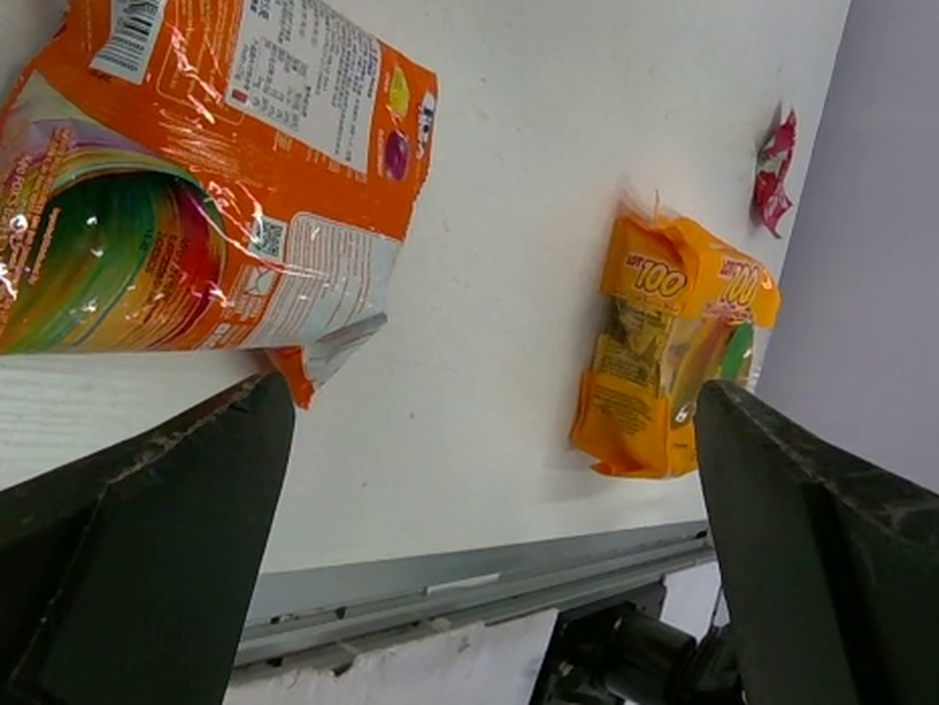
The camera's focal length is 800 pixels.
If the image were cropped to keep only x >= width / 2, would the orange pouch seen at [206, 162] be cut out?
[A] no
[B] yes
B
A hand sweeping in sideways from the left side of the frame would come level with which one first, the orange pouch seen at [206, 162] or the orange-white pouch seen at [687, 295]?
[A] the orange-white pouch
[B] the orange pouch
B
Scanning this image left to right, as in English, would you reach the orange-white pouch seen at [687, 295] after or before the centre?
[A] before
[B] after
B
